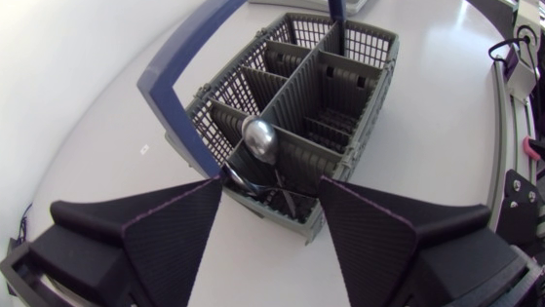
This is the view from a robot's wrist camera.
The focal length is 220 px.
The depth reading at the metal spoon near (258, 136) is 17.1 cm.
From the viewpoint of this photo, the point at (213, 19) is 9.1 cm away.
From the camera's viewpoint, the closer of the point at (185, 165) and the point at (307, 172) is the point at (307, 172).
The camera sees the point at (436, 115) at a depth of 25.7 cm.
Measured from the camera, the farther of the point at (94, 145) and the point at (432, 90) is the point at (94, 145).
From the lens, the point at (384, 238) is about 4.9 cm away.
